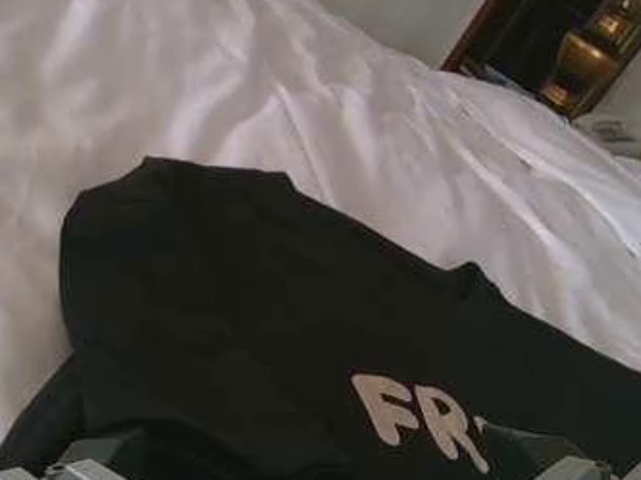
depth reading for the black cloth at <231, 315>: 35.6 centimeters
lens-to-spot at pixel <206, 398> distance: 27.1 centimeters
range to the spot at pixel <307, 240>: 47.4 centimeters
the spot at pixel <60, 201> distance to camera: 38.8 centimeters
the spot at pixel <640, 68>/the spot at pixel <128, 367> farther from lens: the spot at pixel <640, 68>
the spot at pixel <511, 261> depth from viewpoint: 73.9 centimeters
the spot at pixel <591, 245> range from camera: 97.5 centimeters
